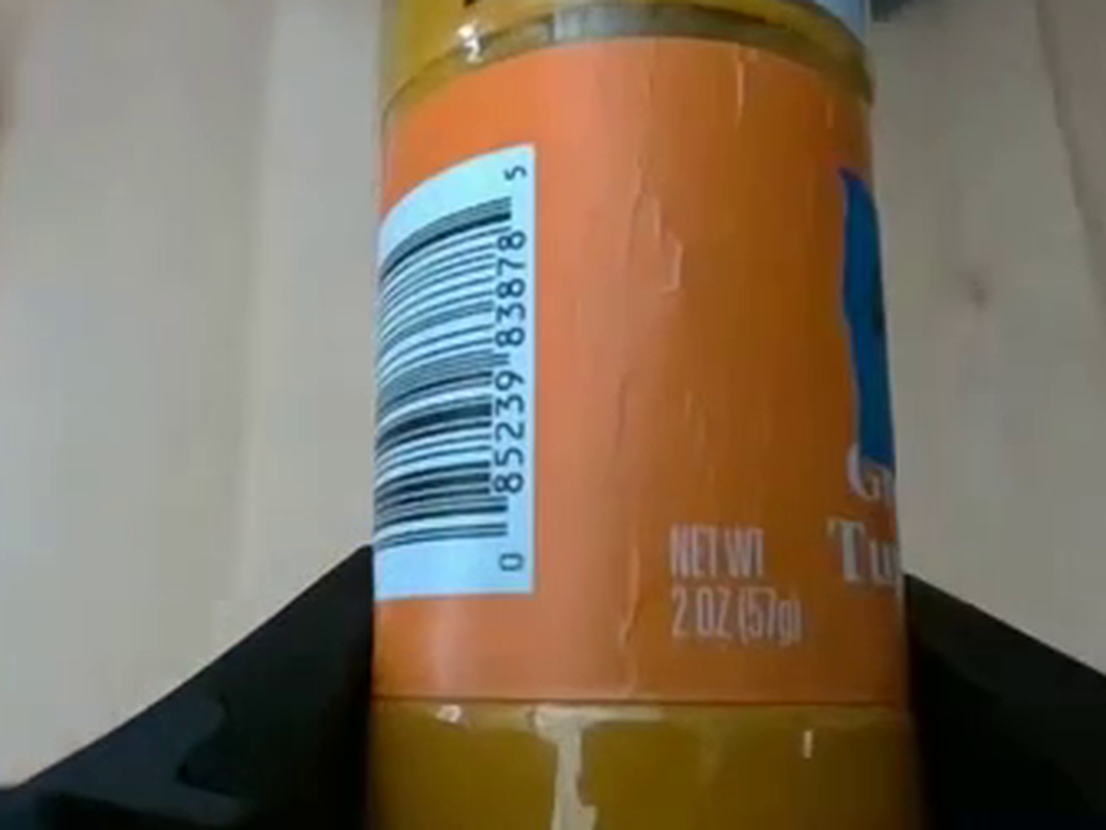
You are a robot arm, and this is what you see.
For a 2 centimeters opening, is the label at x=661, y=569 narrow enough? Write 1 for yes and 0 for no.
0
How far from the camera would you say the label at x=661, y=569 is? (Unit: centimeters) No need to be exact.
Roughly 7 centimeters from the viewpoint.
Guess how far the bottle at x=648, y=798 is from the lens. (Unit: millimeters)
66 millimeters from the camera.
